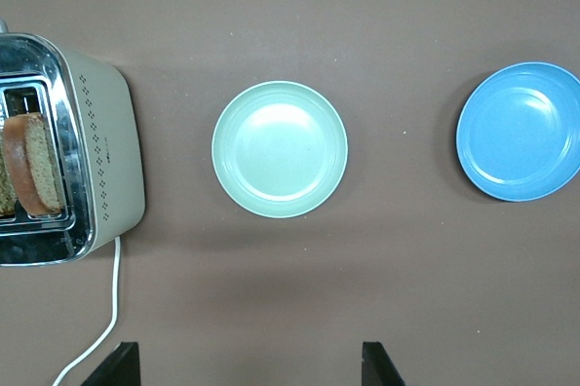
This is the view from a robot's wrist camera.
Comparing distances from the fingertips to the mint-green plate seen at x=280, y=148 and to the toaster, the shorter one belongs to the toaster.
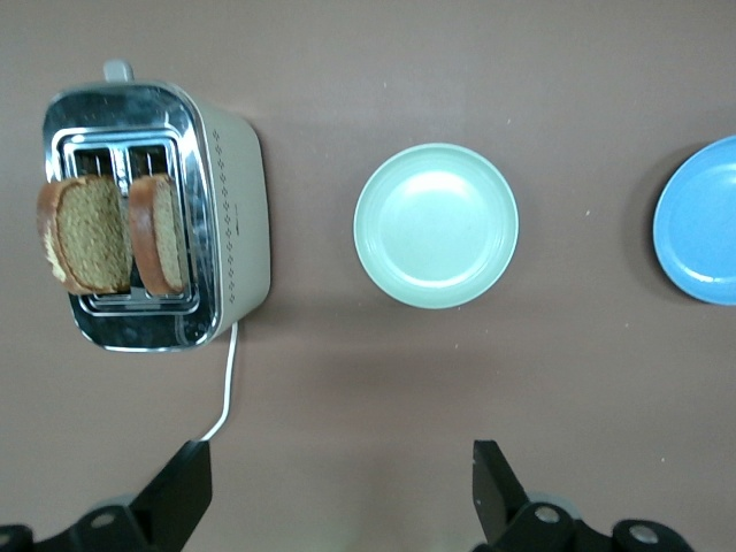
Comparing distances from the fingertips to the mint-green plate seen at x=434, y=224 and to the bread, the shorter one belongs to the bread.
